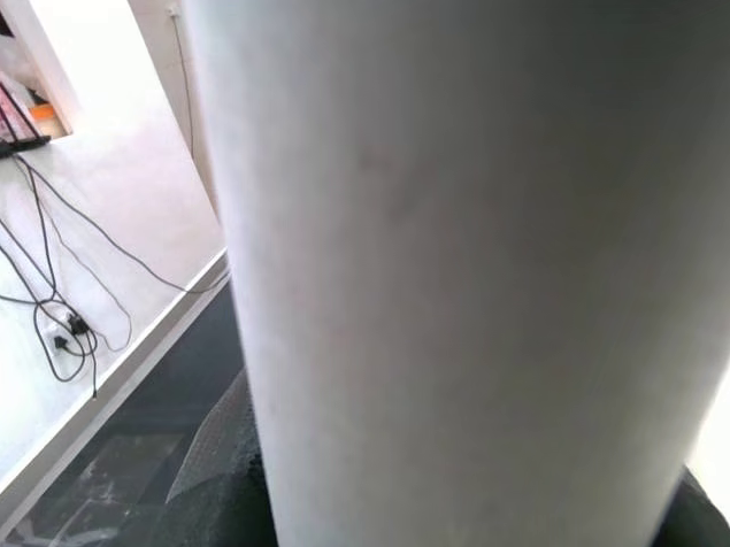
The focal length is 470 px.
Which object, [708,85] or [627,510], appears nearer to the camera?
[708,85]

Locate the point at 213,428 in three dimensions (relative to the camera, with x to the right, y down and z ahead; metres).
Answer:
(-0.022, 0.023, 0.068)

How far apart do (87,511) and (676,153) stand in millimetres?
285

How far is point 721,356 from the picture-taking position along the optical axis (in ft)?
0.180

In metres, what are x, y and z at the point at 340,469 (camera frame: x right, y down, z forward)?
(-0.003, 0.025, 0.059)

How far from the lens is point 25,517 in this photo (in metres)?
0.240

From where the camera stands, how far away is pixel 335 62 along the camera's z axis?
40 mm

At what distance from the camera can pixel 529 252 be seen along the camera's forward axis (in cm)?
4.3

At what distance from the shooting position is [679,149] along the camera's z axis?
1.63 inches

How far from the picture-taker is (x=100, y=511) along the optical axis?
231mm

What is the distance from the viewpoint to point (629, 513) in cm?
6.0

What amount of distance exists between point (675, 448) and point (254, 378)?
0.055m

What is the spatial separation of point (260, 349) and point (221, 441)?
18 mm

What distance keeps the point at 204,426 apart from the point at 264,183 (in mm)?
42

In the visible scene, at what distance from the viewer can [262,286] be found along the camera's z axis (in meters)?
0.053

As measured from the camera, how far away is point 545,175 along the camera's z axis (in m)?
0.041

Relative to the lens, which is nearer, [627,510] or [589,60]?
[589,60]

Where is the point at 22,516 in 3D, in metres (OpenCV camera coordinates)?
(-0.177, 0.125, 0.241)

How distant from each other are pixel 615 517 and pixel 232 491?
50 millimetres

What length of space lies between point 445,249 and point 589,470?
0.111 feet

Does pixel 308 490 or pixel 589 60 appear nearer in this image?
pixel 589 60
